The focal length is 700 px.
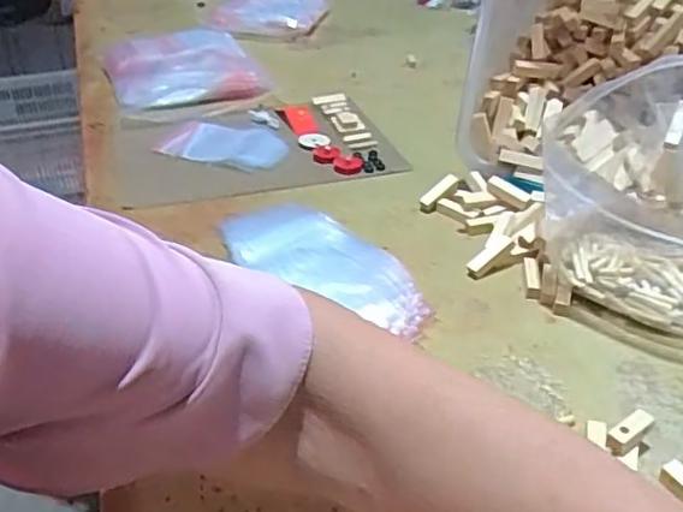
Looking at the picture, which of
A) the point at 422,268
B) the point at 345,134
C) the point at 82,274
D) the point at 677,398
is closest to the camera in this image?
the point at 82,274

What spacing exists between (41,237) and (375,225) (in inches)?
16.40

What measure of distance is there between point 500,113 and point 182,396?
478mm

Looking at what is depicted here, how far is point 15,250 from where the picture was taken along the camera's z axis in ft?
0.740

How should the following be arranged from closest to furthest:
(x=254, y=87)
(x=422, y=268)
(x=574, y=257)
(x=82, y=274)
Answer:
(x=82, y=274) → (x=574, y=257) → (x=422, y=268) → (x=254, y=87)

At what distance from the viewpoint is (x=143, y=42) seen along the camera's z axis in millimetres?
926

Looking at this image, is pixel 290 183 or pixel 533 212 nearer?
pixel 533 212

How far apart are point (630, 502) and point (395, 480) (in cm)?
8.7

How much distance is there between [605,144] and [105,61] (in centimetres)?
62.8

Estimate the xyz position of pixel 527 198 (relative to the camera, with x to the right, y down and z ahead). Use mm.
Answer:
(161, -49, 603)

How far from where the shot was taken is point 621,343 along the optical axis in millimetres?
482

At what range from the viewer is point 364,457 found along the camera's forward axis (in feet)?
0.928

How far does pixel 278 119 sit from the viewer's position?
0.790 metres

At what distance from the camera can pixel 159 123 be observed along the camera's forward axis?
2.618ft

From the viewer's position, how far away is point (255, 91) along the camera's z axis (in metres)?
0.834

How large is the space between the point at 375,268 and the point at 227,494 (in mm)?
233

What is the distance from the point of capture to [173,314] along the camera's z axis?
0.836ft

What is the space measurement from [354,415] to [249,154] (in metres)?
0.482

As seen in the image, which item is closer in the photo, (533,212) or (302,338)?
(302,338)

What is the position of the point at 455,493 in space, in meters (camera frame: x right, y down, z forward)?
(0.044, 0.091, 0.267)

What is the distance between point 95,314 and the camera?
0.772 ft

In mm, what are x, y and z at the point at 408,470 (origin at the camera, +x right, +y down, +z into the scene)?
(26, 85, 274)

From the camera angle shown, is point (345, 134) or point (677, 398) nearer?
point (677, 398)
